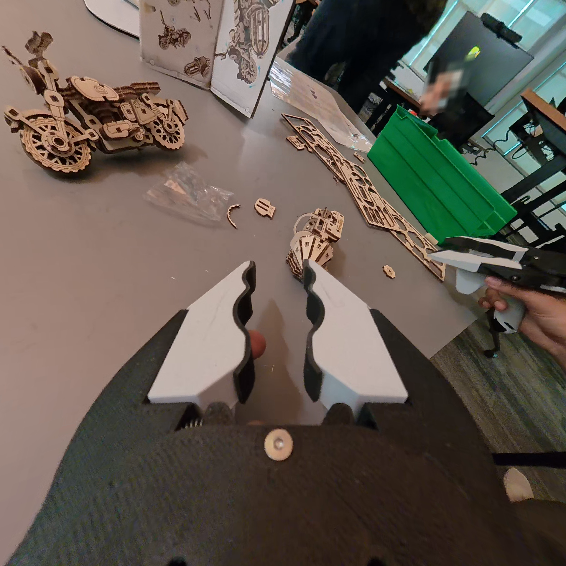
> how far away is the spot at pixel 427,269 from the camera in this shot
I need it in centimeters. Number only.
38.1
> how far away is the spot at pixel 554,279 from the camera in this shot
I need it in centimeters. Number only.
27.1
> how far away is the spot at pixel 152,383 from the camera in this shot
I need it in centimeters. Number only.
6.6
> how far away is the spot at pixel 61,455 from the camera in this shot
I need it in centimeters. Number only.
10.1
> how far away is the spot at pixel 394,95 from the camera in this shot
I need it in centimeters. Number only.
232.5
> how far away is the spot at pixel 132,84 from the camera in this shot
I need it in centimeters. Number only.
18.8
